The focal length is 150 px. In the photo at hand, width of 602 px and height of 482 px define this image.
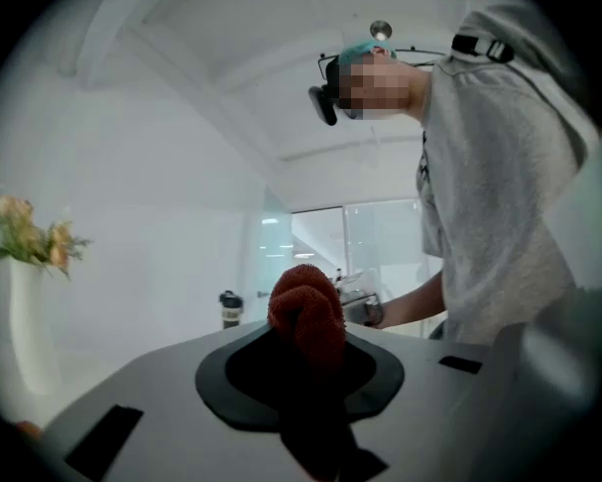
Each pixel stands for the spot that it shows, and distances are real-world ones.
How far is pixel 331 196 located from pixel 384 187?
0.807 meters

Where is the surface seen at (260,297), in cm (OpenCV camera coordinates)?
(-47.1, 65.3, 164.5)

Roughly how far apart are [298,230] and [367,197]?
1.260 metres

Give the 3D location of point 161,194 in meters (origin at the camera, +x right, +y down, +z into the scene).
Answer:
(-0.894, -0.304, 0.730)

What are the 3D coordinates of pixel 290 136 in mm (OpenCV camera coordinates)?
(-166, -1678, 2129)

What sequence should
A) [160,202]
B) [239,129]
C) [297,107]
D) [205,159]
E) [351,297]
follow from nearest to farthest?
1. [351,297]
2. [160,202]
3. [205,159]
4. [239,129]
5. [297,107]

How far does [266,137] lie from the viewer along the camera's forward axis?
2.004m

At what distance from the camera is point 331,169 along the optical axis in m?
2.313

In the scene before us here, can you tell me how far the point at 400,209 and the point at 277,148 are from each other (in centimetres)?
220.9

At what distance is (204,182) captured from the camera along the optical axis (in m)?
1.056

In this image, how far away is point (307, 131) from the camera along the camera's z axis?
2033 mm

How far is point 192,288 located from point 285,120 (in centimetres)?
240.1

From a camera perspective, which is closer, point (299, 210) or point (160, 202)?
point (160, 202)

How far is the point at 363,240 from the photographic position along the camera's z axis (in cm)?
219.1

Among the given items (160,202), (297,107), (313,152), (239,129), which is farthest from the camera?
(313,152)

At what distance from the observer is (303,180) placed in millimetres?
2438

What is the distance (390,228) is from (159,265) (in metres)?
2.645

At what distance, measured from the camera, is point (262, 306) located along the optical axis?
5.460 feet

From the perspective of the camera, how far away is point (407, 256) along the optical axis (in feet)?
6.431

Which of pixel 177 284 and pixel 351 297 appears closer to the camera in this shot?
pixel 351 297

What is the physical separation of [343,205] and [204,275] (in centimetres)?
210.8

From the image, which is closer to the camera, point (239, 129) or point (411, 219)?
point (239, 129)

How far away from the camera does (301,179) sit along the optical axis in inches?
96.46
